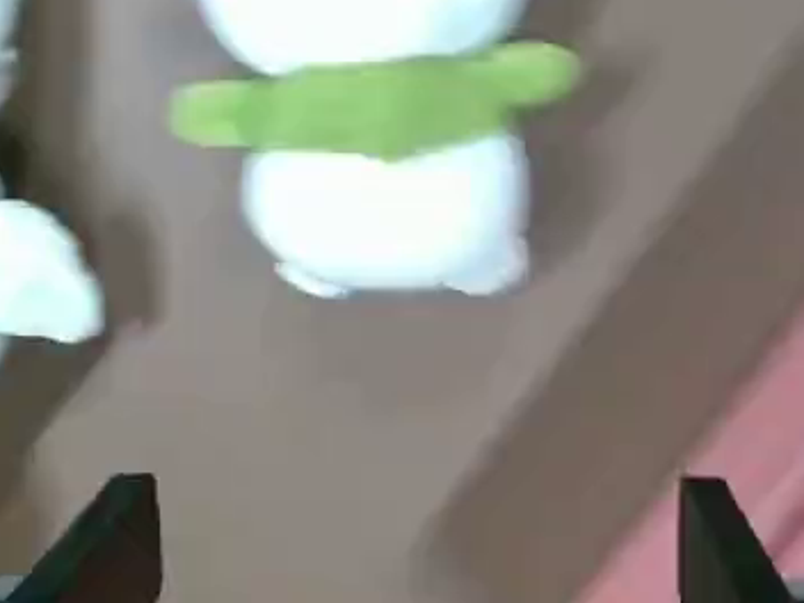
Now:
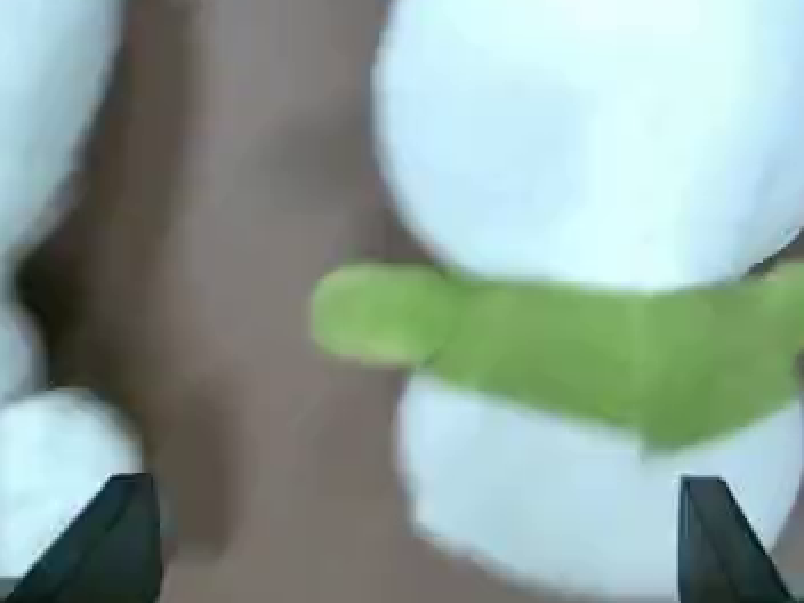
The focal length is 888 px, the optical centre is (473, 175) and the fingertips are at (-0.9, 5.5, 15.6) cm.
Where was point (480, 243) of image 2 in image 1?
[275, 52]
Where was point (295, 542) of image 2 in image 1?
[205, 306]
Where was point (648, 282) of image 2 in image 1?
[374, 55]
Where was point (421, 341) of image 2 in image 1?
[246, 128]
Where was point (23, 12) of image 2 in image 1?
out of view
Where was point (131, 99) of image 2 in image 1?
out of view
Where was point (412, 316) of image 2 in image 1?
[239, 111]
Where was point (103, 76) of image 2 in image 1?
out of view
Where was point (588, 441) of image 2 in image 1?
[346, 163]
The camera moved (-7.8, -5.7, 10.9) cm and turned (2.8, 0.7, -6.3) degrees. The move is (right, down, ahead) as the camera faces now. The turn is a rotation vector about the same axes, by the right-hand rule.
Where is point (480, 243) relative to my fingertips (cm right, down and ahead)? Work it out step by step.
In image 1: (275, 52)
Lens distortion: small
Corrected for the turn = (275, 52) rotated by (-2.8, -0.7, 6.3) degrees = (277, 74)
Disparity in x = 277 − 480 = -203 px
Pixels from centre = 277 − 473 = -196 px
Depth = (focal length × move right − pixels from centre × move ahead) ÷ disparity = (888 × (-7.8) − (-196) × 10.9) ÷ (-203) = (-6926.4 − (-2136.4)) ÷ (-203) = -4790 ÷ (-203) = 23.6 cm
Right of the camera = (x − centre x) × depth ÷ focal length = (480 − 473) × 23.6 ÷ 888 = 0.2 cm
Down from the camera = (y − centre y) × depth ÷ focal length = (243 − 175) × 23.6 ÷ 888 = 1.8 cm
Offset = (right, down, depth) − fingertips = (0.2, 1.8, 23.6) − (-0.9, 5.5, 15.6) = (1.1, -3.7, 8.0) cm
Between the fingers? no
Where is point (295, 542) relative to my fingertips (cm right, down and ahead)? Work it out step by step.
In image 1: (205, 306)
Lens distortion: small
Corrected for the turn = (205, 306) rotated by (-2.8, -0.7, 6.3) degrees = (176, 320)
Disparity in y = 320 − 542 = -222 px
Pixels from centre = 320 − 175 = 145 px
Depth = (focal length × move down − pixels from centre × move ahead) ÷ disparity = (888 × (-5.7) − 145 × 10.9) ÷ (-222) = (-5061.6 − 1580.5) ÷ (-222) = -6642.1 ÷ (-222) = 29.9 cm
Right of the camera = (x − centre x) × depth ÷ focal length = (295 − 473) × 29.9 ÷ 888 = -6.0 cm
Down from the camera = (y − centre y) × depth ÷ focal length = (542 − 175) × 29.9 ÷ 888 = 12.4 cm
Offset = (right, down, depth) − fingertips = (-6.0, 12.4, 29.9) − (-0.9, 5.5, 15.6) = (-5.1, 6.9, 14.3) cm
Between the fingers? no
